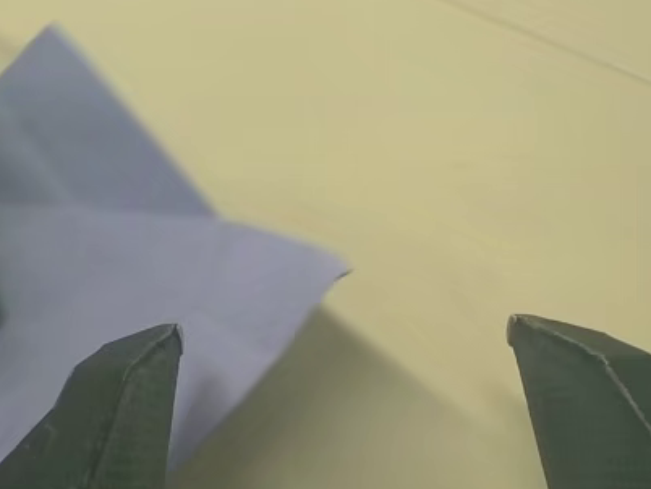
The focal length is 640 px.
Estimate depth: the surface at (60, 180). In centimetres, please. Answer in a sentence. The surface at (60, 180) lies at roughly 16.8 centimetres from the camera.
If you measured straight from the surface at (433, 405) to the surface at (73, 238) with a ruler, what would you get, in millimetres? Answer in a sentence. distance from the surface at (433, 405) to the surface at (73, 238) is roughly 97 millimetres
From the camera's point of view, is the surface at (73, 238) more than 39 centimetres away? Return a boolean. False
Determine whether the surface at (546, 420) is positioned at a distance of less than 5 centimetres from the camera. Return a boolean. False
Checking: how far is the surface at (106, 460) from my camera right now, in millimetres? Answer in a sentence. The distance between the lens and the surface at (106, 460) is 62 millimetres.
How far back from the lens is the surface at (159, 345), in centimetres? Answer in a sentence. The surface at (159, 345) appears at a camera distance of 8.4 centimetres.
